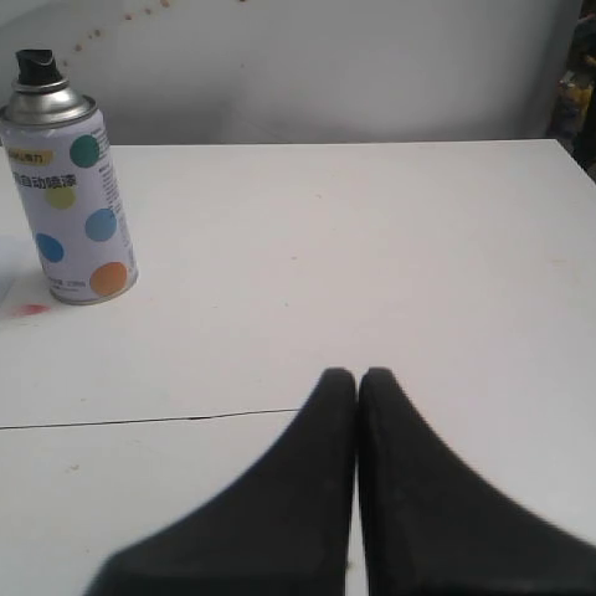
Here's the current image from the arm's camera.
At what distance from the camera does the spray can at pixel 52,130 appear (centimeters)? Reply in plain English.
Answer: That's 36.7 cm.
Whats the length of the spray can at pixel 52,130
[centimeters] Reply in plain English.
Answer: I make the spray can at pixel 52,130 about 17.0 cm.
